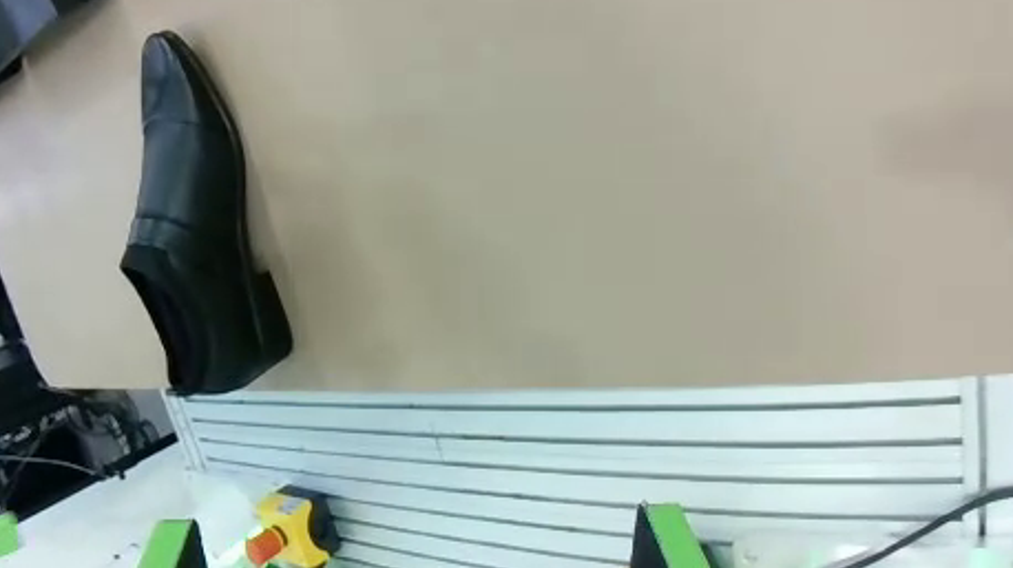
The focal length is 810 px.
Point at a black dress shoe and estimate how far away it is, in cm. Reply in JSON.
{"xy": [217, 312], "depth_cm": 57.0}
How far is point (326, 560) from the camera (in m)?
0.99
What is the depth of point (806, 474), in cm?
51.8
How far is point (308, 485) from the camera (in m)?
0.95
